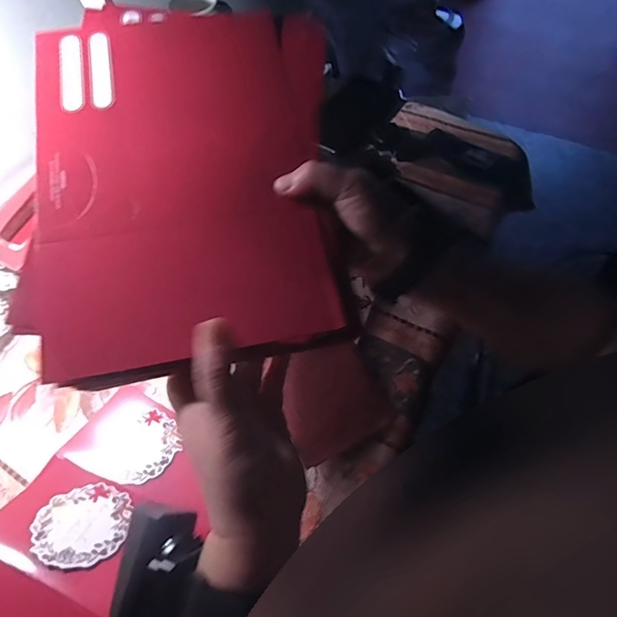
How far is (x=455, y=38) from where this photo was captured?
1.473 m

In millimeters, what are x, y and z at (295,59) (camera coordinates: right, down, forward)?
(-9, -187, 319)

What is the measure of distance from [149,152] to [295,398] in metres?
0.250

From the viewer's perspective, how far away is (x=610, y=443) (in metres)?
0.361

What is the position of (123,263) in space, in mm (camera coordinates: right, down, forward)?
(-115, -28, 270)

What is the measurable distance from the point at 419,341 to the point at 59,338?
1.055 feet

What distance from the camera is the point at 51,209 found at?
27.4 centimetres

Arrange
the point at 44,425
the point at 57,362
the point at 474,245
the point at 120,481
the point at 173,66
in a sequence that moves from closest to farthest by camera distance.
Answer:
the point at 57,362 < the point at 173,66 < the point at 120,481 < the point at 44,425 < the point at 474,245

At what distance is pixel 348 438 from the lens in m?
0.408

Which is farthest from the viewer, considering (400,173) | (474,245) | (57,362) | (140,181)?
(400,173)

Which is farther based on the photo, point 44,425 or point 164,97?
point 44,425

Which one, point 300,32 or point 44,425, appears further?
point 44,425

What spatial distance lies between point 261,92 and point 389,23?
1412 millimetres

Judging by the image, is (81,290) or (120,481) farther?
(120,481)

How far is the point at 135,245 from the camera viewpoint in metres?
0.274

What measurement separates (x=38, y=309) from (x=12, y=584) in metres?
0.206

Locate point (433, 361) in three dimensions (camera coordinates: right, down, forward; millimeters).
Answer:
(127, 54, 432)

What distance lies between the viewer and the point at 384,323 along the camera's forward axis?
18.07 inches

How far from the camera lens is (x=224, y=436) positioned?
0.718 ft

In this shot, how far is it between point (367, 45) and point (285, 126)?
144.6 centimetres

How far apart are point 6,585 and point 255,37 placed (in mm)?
435

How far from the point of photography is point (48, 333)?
0.250 meters

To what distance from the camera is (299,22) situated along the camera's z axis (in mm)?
329
